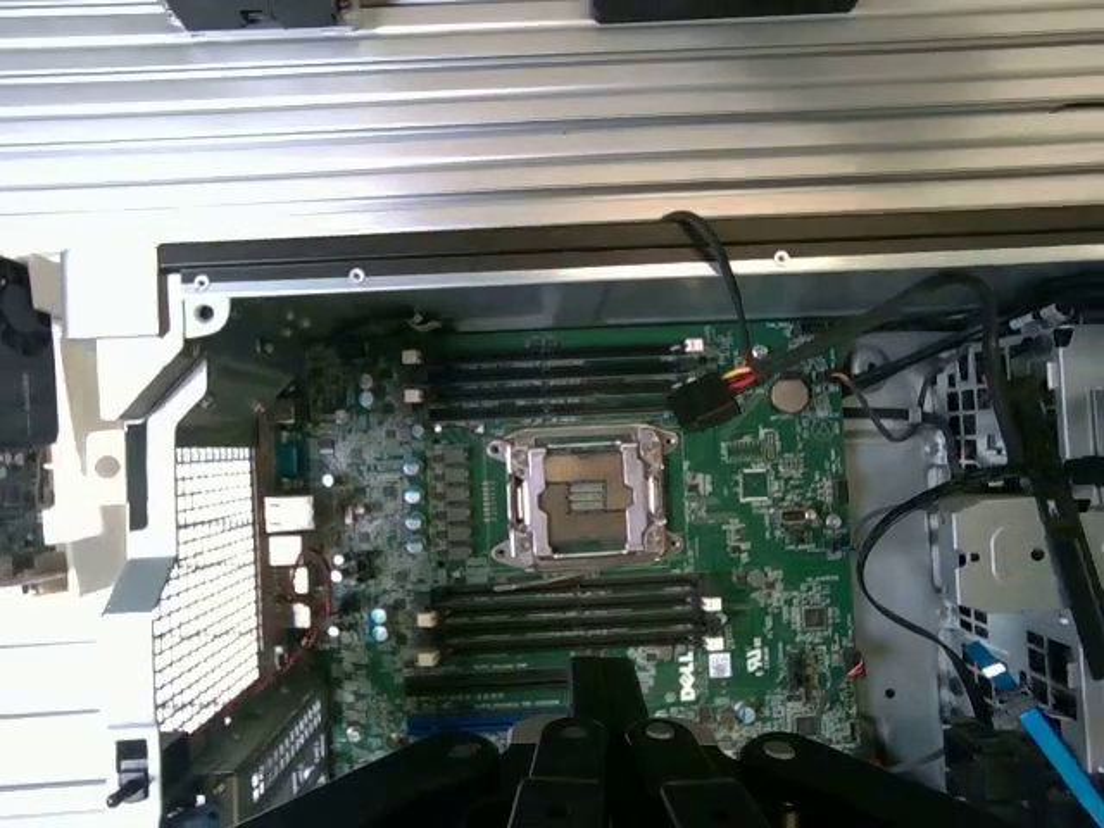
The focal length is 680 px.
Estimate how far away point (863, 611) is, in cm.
37.5
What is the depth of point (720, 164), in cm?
39.6
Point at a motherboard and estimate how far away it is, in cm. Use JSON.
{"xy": [523, 516], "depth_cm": 36.4}
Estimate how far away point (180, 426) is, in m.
0.237
